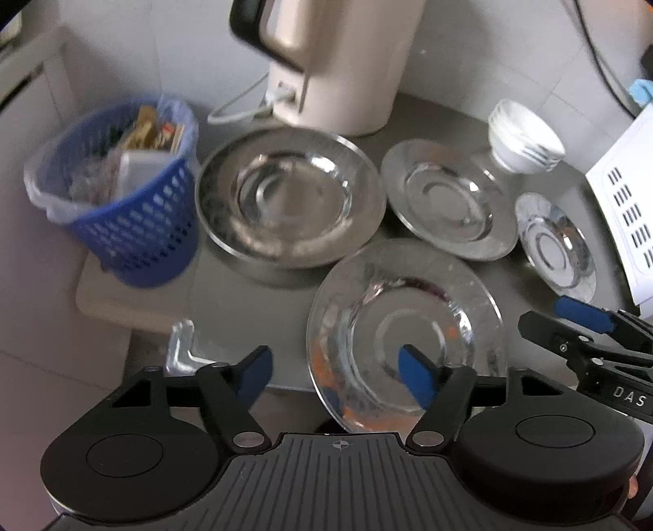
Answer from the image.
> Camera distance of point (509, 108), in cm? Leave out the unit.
31.6
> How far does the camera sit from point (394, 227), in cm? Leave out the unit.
25.4
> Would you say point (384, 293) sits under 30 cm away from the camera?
yes
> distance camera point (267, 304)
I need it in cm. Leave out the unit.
20.6
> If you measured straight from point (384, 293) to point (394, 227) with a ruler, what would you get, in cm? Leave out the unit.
6.5
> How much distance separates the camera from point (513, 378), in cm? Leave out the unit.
8.0
